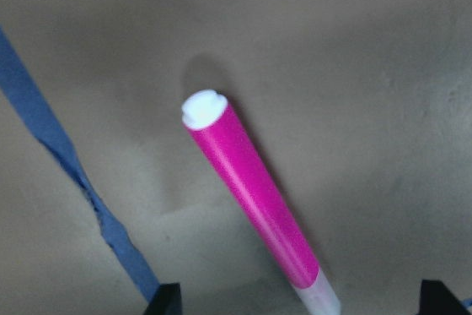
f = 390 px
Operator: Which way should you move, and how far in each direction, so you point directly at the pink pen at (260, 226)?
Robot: left: 0.6 inches, up: 1.2 inches
